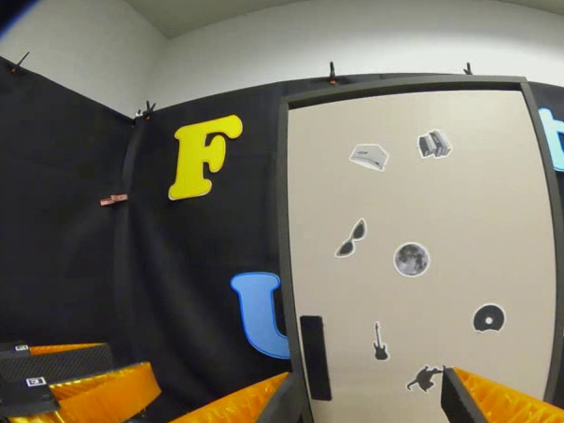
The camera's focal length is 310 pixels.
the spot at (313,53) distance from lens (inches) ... 43.9
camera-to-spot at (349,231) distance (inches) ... 14.7
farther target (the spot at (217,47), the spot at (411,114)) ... spot at (217,47)
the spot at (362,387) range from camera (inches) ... 12.9
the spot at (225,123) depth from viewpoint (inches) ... 38.5
